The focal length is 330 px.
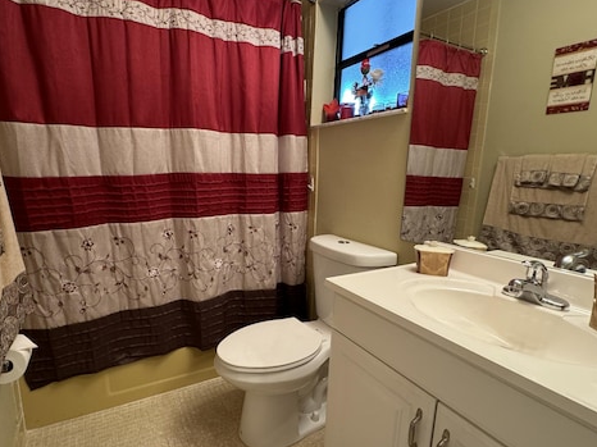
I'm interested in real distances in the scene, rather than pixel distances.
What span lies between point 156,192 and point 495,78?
138cm

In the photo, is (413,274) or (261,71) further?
(261,71)

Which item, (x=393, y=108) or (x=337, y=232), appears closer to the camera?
(x=393, y=108)

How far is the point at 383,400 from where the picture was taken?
36.3 inches

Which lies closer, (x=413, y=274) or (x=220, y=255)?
(x=413, y=274)

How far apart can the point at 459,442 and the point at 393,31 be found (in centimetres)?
149

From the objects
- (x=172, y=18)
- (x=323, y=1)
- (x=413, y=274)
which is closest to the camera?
(x=413, y=274)

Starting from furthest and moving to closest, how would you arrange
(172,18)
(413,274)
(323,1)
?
1. (323,1)
2. (172,18)
3. (413,274)

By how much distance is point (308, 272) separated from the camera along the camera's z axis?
6.55ft

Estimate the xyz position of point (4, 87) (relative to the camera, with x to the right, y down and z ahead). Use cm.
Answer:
(-111, -51, 113)

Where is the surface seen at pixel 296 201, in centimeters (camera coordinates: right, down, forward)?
(-3, -12, 188)

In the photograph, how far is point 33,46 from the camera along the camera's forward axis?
1184 mm

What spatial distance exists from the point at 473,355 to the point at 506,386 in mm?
70

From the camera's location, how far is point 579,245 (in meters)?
1.04

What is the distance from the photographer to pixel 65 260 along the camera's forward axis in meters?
1.30

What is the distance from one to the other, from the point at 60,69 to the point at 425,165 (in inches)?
59.1

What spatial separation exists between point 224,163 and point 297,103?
0.52 metres

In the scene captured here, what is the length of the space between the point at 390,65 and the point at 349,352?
121 cm

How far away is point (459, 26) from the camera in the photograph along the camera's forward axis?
4.07 ft

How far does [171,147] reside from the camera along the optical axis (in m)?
1.51

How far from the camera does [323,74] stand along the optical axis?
1.82 metres

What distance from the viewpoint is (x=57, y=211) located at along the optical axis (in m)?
1.26

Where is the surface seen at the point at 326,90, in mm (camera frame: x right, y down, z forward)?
(133, -720, 1835)
